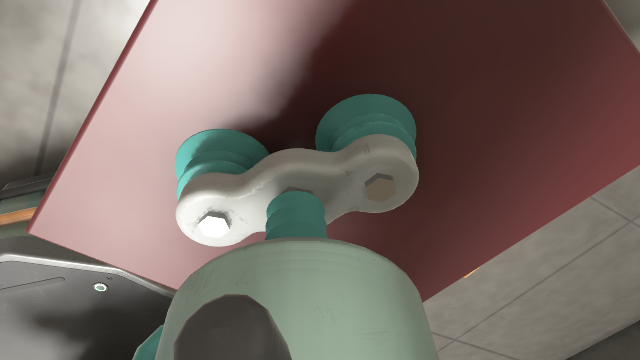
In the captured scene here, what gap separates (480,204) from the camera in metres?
0.153

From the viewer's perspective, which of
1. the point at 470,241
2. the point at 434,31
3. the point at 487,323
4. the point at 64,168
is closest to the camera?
the point at 434,31

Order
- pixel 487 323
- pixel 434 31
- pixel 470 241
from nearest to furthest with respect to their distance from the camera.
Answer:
pixel 434 31, pixel 470 241, pixel 487 323

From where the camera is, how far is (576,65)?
0.119m

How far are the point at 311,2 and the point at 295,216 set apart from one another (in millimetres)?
55

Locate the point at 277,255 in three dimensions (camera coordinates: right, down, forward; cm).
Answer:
(-0.7, 1.2, 6.5)

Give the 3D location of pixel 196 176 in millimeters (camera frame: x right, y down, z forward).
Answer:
(-36, -1, 118)

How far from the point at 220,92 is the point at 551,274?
118.9cm

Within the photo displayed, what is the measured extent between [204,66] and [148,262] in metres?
0.090

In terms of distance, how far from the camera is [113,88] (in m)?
0.115

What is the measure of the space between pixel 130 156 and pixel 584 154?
153mm

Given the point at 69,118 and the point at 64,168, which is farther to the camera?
the point at 69,118

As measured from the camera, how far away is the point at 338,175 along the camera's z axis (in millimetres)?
109

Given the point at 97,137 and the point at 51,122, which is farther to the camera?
the point at 51,122

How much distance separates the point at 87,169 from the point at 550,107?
15.0 centimetres

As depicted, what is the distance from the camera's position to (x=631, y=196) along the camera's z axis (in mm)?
906

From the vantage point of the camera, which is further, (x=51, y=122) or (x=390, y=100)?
(x=51, y=122)

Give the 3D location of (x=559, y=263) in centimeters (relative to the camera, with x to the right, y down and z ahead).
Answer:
(62.2, 21.7, 104.8)

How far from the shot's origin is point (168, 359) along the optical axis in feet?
0.197

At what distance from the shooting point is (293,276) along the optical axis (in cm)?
6.2

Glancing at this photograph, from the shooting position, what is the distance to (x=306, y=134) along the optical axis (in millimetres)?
129

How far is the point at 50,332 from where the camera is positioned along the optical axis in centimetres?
67.8

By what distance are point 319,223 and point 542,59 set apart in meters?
0.080
